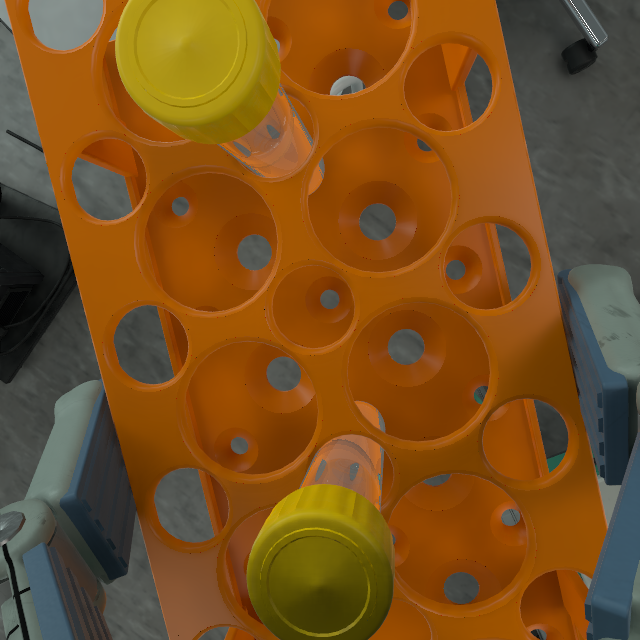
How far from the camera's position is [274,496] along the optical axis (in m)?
0.12

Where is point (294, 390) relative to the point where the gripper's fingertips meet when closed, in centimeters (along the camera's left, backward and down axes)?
(1.1, -3.4, 0.7)

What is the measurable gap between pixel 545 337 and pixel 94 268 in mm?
94

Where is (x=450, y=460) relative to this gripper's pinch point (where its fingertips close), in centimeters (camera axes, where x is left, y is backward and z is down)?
(-2.3, 1.4, 1.5)

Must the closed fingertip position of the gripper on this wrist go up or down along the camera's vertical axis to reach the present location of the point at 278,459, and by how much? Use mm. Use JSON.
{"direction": "down", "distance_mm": 27}

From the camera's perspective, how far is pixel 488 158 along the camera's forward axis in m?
0.11

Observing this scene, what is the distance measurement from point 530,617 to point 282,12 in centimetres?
18.1

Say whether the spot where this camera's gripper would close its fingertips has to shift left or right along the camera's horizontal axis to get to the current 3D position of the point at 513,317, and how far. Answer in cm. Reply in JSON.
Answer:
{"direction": "right", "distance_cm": 3.5}

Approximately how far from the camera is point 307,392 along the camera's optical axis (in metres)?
0.16

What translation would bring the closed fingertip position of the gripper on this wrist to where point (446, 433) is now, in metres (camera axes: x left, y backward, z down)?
(-0.032, -0.027, 0.018)

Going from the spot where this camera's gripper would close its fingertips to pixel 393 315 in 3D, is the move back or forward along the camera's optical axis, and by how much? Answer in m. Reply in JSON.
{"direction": "forward", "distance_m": 0.027}

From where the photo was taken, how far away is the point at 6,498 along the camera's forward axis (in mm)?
1254

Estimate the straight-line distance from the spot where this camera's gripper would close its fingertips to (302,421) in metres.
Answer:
0.04

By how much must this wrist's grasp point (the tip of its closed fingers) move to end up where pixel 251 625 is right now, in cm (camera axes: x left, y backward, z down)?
(1.8, 0.7, 5.3)

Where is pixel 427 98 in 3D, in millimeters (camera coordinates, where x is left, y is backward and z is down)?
(-29, -147, -59)

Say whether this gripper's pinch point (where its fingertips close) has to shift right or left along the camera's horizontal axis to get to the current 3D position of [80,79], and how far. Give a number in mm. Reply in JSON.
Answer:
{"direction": "left", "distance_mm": 53}

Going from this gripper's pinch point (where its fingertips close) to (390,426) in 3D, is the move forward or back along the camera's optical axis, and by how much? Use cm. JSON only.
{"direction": "forward", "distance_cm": 2.9}

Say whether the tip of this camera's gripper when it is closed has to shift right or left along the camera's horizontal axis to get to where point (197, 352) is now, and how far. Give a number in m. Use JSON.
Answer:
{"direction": "left", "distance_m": 0.029}

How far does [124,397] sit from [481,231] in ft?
0.33

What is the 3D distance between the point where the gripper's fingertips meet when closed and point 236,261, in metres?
0.05
